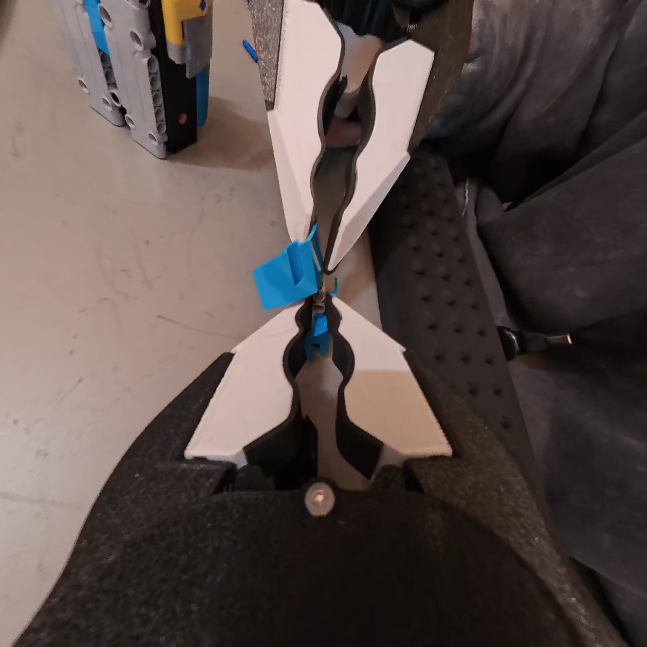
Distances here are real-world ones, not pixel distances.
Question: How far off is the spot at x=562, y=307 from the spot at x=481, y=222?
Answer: About 0.13 m

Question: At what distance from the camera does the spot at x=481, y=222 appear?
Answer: About 0.31 m

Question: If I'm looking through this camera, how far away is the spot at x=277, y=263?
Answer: About 0.11 m

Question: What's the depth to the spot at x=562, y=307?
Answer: About 0.23 m

